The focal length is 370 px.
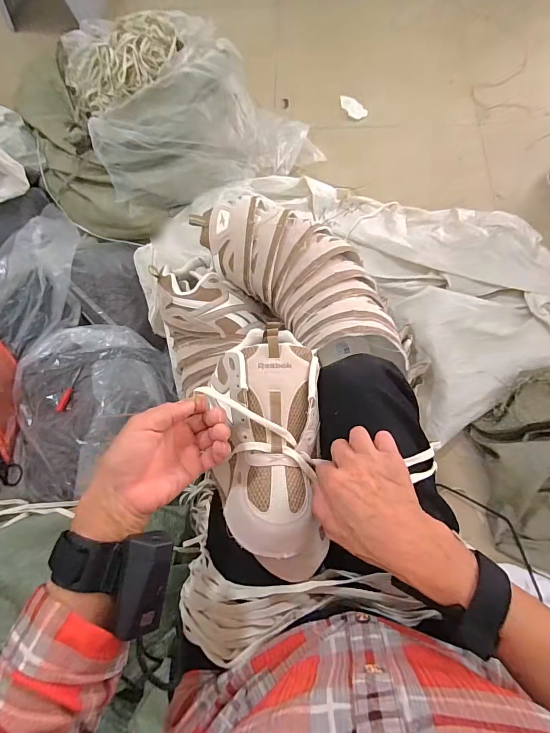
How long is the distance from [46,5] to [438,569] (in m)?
2.221

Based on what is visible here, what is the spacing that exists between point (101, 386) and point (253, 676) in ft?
1.765

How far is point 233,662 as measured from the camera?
0.345 meters

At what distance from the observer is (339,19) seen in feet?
4.241

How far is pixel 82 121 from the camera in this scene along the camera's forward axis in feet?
3.113

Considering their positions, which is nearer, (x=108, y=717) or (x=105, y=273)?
(x=108, y=717)

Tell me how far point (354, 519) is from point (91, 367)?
61.7cm

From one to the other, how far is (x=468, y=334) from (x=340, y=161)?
2.085ft

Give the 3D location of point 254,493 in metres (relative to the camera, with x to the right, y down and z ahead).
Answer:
(-0.020, 0.120, 0.350)

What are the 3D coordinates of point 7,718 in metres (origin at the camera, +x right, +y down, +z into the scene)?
(-0.170, 0.225, 0.229)

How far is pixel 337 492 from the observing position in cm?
30.9

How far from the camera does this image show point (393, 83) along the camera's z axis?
1176mm

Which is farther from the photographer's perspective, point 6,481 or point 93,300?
point 93,300

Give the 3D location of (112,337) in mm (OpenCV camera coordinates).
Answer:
(-345, -61, 779)

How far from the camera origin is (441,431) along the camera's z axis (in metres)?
0.775

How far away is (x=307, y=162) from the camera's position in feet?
3.564

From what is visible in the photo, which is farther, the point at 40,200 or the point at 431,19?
the point at 431,19

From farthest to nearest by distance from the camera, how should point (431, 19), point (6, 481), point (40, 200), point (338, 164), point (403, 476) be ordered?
point (431, 19), point (338, 164), point (40, 200), point (6, 481), point (403, 476)

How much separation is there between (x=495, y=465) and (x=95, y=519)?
0.731m

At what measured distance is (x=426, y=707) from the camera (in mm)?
195

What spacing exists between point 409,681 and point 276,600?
179mm

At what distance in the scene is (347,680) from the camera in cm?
22.8

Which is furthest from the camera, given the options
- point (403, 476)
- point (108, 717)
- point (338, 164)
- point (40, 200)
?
point (338, 164)
